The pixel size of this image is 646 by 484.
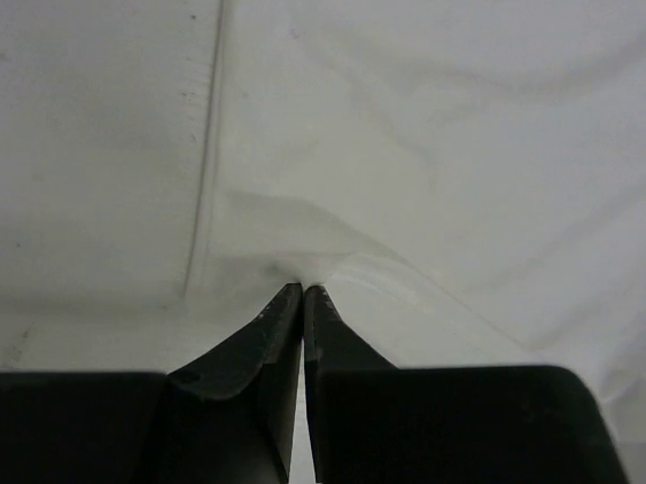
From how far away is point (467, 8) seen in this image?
21.6 cm

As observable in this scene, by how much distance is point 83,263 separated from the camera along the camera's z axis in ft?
0.55

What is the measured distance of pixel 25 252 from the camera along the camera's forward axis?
16.1 centimetres

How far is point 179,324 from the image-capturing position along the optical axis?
18.4 centimetres

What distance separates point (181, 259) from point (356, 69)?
0.11m

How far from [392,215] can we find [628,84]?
0.558 ft

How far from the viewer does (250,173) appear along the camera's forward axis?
0.614 feet

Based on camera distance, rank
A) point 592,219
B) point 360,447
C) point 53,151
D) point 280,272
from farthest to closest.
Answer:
point 592,219, point 280,272, point 53,151, point 360,447

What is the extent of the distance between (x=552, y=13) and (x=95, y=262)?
0.25m

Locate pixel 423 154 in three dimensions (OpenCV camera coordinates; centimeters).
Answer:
(4.9, -4.2, 21.6)

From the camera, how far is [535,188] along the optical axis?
243 millimetres

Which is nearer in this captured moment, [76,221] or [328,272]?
[76,221]

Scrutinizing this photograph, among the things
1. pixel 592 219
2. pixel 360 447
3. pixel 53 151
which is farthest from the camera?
pixel 592 219

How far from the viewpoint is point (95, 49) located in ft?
0.53

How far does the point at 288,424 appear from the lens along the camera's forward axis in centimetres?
11.4

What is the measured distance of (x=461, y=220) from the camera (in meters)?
0.23

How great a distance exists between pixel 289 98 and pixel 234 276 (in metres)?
0.08

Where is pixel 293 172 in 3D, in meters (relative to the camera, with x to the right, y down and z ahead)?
(-0.013, -0.030, 0.194)

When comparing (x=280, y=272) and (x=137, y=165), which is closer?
(x=137, y=165)

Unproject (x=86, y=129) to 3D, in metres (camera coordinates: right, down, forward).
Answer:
(-0.088, -0.042, 0.164)

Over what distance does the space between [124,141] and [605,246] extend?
0.27 m

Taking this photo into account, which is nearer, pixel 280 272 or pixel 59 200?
pixel 59 200

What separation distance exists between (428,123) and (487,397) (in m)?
0.20
